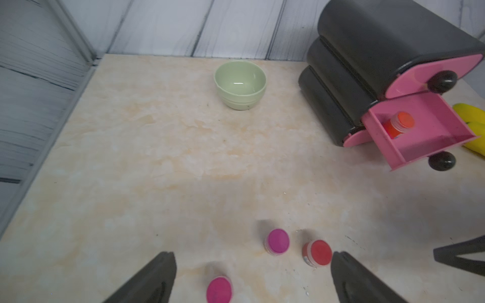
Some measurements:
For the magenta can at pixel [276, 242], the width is 3.6 cm.
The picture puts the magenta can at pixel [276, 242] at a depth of 23.6 cm.
